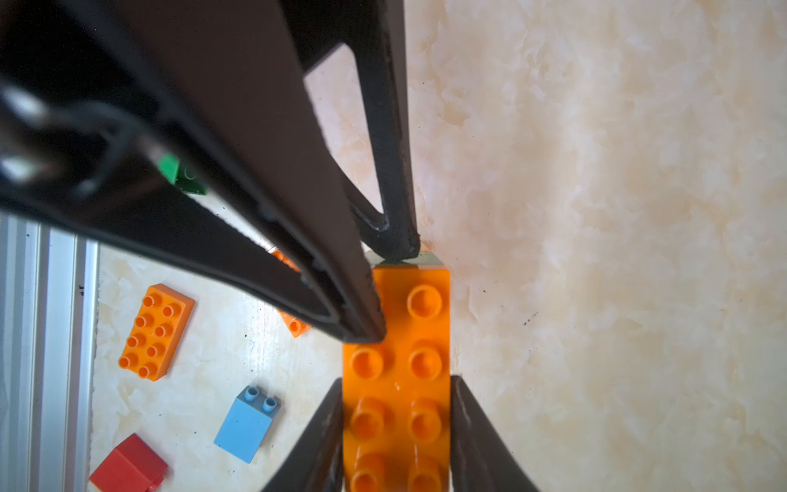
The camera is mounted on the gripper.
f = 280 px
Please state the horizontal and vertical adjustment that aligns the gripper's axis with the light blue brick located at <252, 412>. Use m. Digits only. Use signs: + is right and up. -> (-0.109, -0.116)
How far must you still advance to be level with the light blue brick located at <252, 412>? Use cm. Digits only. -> 6.8
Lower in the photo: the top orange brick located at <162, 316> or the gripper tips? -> The gripper tips.
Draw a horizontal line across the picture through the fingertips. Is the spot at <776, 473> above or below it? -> Below.
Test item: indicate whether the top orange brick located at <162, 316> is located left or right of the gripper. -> left
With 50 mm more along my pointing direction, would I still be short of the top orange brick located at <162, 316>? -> Yes.
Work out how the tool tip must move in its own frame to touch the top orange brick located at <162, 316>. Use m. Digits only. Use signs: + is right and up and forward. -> (-0.182, -0.058, 0.101)
